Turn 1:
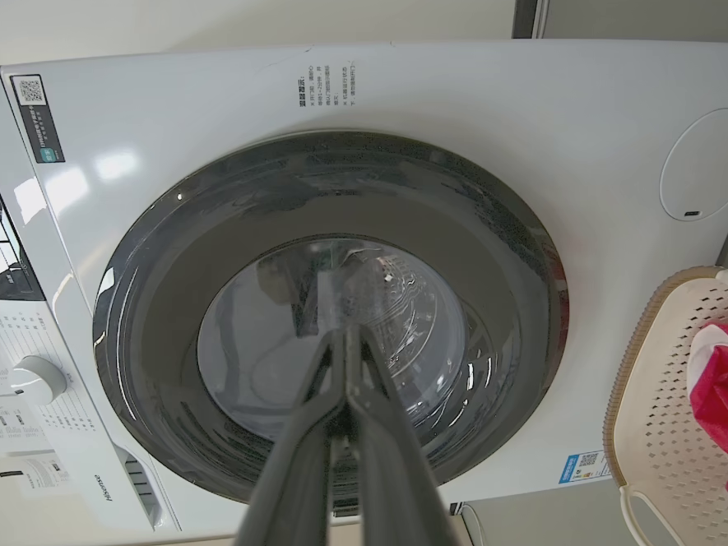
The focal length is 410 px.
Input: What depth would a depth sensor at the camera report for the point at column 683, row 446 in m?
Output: 0.491 meters.
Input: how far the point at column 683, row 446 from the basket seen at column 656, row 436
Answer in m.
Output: 0.032 meters.
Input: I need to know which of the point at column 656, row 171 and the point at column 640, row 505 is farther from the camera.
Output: The point at column 640, row 505.
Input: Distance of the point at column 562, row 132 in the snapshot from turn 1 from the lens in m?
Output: 0.363 meters.
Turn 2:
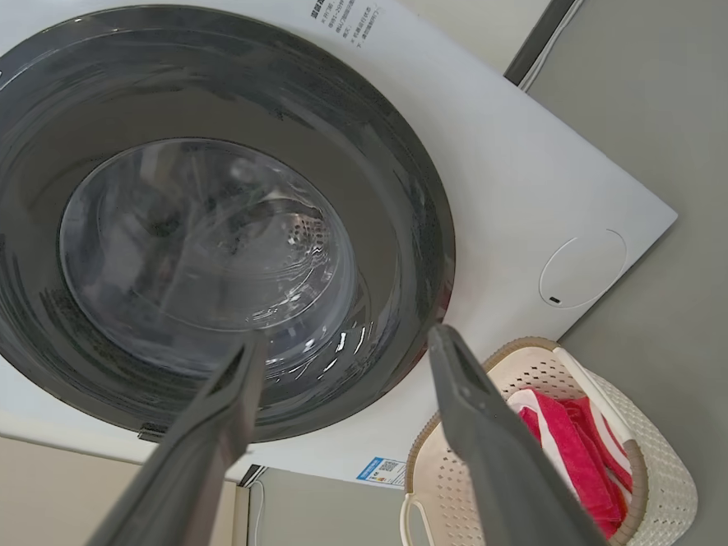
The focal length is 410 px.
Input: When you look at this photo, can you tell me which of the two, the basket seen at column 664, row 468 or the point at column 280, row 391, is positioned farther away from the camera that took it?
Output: The point at column 280, row 391.
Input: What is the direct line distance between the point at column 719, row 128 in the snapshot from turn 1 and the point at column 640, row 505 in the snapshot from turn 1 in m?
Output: 0.435 meters.
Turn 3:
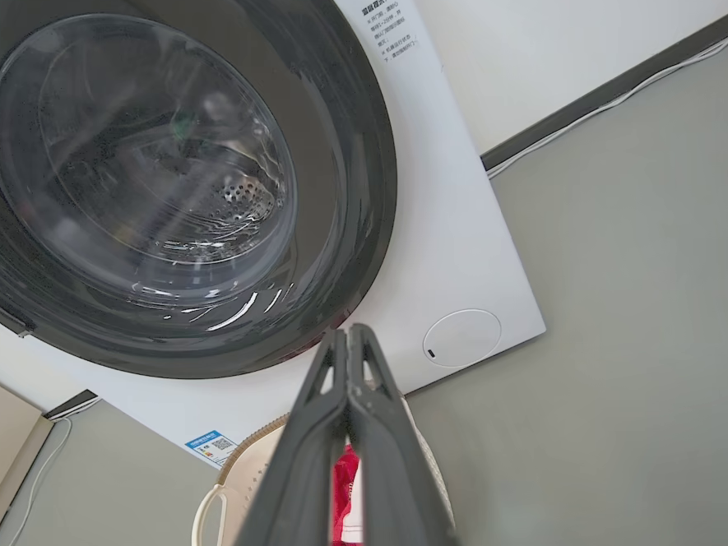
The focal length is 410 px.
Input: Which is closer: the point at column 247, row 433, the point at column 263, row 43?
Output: The point at column 263, row 43.
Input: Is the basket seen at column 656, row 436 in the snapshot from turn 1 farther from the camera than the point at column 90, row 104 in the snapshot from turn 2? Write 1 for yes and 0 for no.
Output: 1
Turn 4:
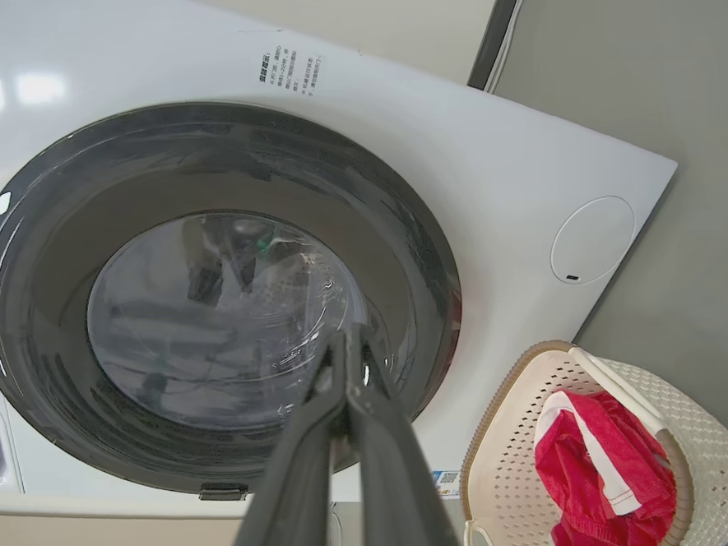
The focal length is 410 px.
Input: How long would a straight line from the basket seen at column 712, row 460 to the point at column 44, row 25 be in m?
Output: 0.607 meters.
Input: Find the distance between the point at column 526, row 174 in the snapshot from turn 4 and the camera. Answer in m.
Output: 0.405 meters.
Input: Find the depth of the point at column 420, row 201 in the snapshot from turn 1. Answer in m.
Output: 0.324 meters.
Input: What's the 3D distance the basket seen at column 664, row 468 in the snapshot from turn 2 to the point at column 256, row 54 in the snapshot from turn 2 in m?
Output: 0.449 meters.
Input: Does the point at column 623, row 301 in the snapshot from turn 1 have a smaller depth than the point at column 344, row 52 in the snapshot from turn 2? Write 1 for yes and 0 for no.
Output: 0
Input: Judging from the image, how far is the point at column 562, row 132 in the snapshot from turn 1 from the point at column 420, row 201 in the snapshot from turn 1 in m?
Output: 0.152 meters.
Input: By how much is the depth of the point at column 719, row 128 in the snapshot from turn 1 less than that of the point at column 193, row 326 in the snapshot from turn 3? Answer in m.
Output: 0.097 meters.
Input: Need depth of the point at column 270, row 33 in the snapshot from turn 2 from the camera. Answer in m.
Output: 0.269 meters.
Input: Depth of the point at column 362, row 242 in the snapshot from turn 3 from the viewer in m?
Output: 0.427 meters.
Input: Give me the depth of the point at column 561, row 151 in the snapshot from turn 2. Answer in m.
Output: 0.392 meters.
